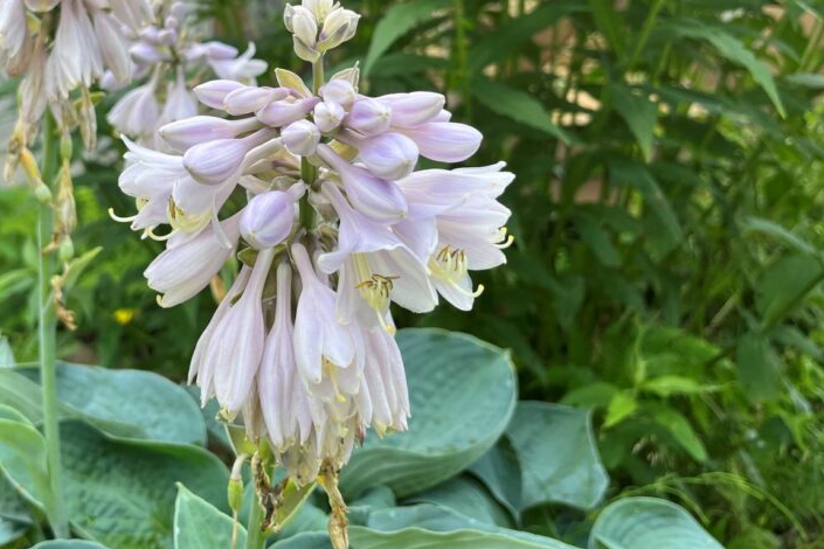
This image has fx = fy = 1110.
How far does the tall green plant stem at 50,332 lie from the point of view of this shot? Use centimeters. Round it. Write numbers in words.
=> Fifty-four centimetres.
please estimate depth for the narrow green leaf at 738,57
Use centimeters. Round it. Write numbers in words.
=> Fifty-seven centimetres.
